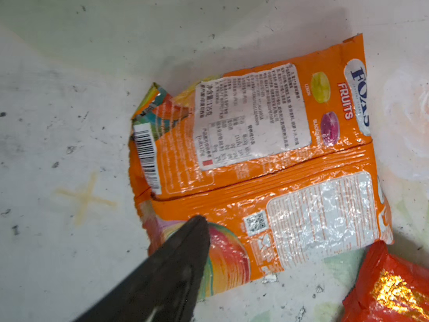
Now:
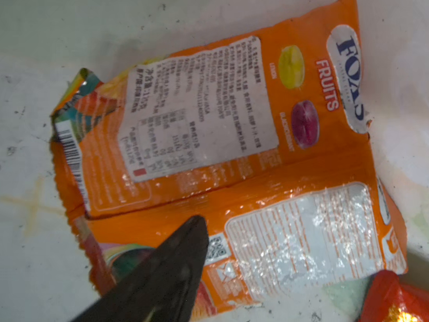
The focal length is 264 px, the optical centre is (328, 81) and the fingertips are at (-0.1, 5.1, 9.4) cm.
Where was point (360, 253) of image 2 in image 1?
[363, 225]
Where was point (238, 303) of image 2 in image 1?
[268, 270]
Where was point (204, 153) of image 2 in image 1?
[257, 148]
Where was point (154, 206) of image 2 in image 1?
[215, 189]
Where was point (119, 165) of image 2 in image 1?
[191, 157]
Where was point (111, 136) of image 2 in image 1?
[187, 135]
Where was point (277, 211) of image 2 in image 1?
[305, 193]
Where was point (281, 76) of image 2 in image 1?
[313, 93]
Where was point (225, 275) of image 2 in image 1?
[263, 244]
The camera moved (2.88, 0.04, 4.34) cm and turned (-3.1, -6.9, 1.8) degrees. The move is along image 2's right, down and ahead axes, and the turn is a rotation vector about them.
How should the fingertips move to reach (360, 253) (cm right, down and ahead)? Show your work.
In image 1: (363, 225)
Lens distortion: small
Without the rotation = (363, 225) rotated by (3.1, 6.9, -1.8) degrees = (399, 209)
Parallax in y = 209 - 253 = -44 px
Pixels from centre = 209 - 81 = 128 px
Depth = (focal length * move down - pixels from centre * move ahead) / parallax = (264 * 0.04 - 128 * 4.34) / (-44) = (10.56 - 555.52) / (-44) = -544.96 / (-44) = 12.4 cm
Right of the camera: about 1.5 cm
Down from the camera: about 7.6 cm
Offset = (right, down, depth) - fingertips = (1.5, 7.6, 12.4) - (-0.1, 5.1, 9.4) = (1.6, 2.5, 3.0) cm
Between the fingers? no
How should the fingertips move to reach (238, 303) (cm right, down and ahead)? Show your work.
In image 1: (268, 270)
Lens distortion: small
Without the rotation = (268, 270) rotated by (3.1, 6.9, -1.8) degrees = (308, 247)
Parallax in x = 308 - 238 = 70 px
Pixels from centre = 308 - 328 = -20 px
Depth = (focal length * move right - pixels from centre * move ahead) / parallax = (264 * 2.88 - (-20) * 4.34) / 70 = (760.32 - (-86.8)) / 70 = 847.12 / 70 = 12.1 cm
Right of the camera: about -4.1 cm
Down from the camera: about 9.6 cm
Offset = (right, down, depth) - fingertips = (-4.1, 9.6, 12.1) - (-0.1, 5.1, 9.4) = (-4.0, 4.5, 2.7) cm
Between the fingers? no
